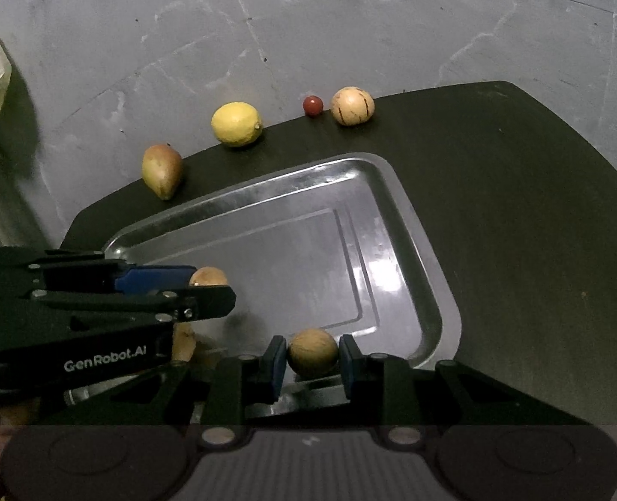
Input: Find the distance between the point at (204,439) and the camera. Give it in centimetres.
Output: 5.1 centimetres.
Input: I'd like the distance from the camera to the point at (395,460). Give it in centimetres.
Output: 4.5 centimetres.
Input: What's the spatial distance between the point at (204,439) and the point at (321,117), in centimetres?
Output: 37.2 centimetres.
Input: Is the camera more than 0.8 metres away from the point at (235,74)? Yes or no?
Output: No.
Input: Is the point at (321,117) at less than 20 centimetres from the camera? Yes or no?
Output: No.
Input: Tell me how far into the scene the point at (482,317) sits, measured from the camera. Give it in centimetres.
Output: 16.6 centimetres.
